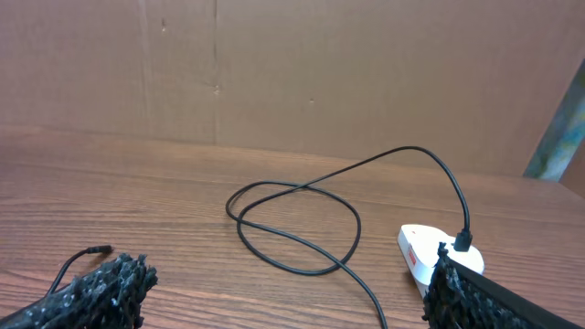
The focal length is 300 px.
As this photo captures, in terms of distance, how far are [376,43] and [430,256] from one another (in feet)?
1.29

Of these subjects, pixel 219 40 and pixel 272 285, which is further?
pixel 219 40

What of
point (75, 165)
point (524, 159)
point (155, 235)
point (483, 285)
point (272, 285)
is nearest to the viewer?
point (483, 285)

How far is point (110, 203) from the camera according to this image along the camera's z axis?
41.7 cm

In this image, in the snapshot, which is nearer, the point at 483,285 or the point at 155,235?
the point at 483,285

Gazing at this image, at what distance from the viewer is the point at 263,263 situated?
34.0cm

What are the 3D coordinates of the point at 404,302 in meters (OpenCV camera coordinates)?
(0.118, 0.145, 0.305)

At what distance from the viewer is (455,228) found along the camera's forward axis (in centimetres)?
43.0

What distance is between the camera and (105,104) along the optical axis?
2.030 ft

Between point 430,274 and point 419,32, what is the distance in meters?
0.43

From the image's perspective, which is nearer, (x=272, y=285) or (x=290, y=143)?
(x=272, y=285)

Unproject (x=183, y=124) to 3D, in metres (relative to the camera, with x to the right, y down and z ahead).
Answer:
(-0.225, -0.081, 0.625)

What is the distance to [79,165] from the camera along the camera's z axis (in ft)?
1.66

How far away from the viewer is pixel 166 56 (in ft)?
1.87

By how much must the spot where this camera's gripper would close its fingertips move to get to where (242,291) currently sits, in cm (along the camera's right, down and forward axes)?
(-4.8, 9.7, 20.7)

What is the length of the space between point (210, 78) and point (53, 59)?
31.9cm

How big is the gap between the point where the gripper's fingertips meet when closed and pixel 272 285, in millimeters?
238

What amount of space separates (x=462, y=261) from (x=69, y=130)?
0.76m

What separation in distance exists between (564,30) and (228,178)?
0.63 meters

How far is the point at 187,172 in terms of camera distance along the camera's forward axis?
51.8cm

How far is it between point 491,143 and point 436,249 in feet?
1.35

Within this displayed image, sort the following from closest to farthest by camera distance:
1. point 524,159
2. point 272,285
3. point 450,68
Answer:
point 272,285, point 450,68, point 524,159

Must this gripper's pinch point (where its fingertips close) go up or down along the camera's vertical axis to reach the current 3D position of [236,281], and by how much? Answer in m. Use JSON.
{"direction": "down", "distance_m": 0.090}

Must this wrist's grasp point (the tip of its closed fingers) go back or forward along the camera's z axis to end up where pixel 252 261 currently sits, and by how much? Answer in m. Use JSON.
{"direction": "forward", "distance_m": 0.245}

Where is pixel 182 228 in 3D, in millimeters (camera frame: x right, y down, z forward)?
(-139, 84, 383)

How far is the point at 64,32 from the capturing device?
0.56 meters

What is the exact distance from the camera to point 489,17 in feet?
1.67
